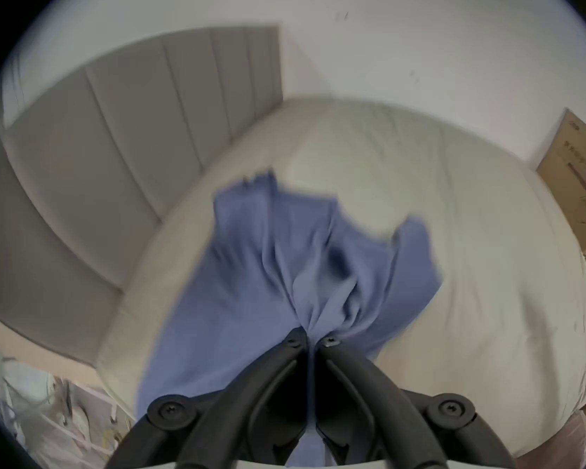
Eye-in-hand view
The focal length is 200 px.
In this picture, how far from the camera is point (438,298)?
9.2 in

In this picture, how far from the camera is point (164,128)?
12.1 in

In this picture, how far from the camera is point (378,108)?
27.4 in

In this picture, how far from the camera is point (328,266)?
10.7 in

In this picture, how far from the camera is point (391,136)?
20.7 in

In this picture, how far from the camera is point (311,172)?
16.7 in

